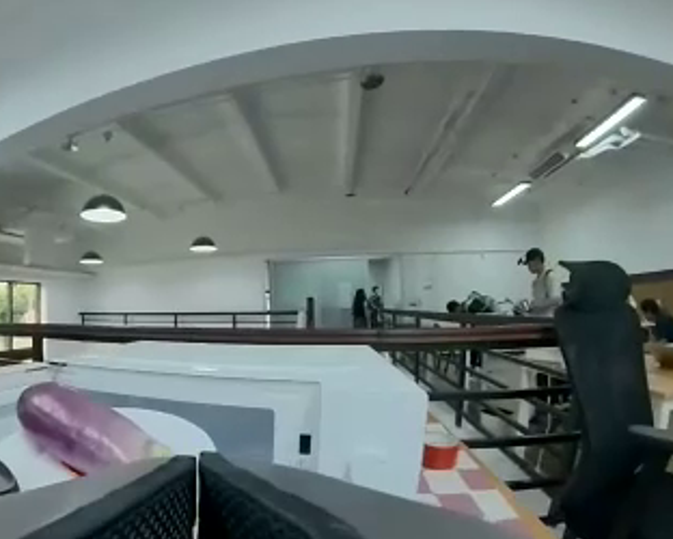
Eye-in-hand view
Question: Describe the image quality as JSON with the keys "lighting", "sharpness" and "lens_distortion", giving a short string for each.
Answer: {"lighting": "indoor, somewhat dim and greyish", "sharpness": "soft and low in detail", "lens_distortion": "strong wide-angle curve"}

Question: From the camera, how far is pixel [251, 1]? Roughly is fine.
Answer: About 1281mm

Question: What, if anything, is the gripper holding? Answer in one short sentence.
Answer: The gripper doesn't appear to be holding anything.

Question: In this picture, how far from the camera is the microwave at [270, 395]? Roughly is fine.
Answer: About 309mm

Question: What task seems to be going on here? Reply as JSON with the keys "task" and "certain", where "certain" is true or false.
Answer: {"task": "handling an eggplant near a microwave", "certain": false}

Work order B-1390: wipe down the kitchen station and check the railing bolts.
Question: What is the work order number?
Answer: B-1390

